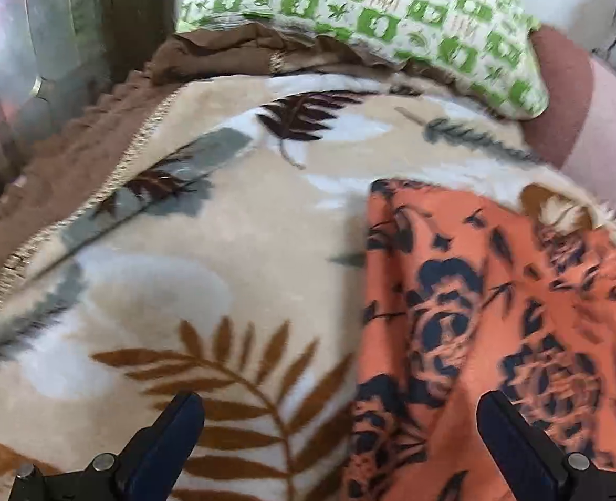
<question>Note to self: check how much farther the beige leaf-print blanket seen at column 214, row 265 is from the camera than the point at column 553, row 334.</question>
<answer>7.1 cm</answer>
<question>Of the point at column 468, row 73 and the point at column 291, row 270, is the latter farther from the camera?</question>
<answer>No</answer>
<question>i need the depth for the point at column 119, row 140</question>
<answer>25.2 cm</answer>
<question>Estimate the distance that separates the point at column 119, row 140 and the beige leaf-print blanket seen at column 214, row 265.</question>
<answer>17.6 cm</answer>
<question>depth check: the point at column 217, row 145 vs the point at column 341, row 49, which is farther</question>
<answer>The point at column 341, row 49</answer>
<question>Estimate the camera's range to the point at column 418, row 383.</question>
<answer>11.5 cm</answer>
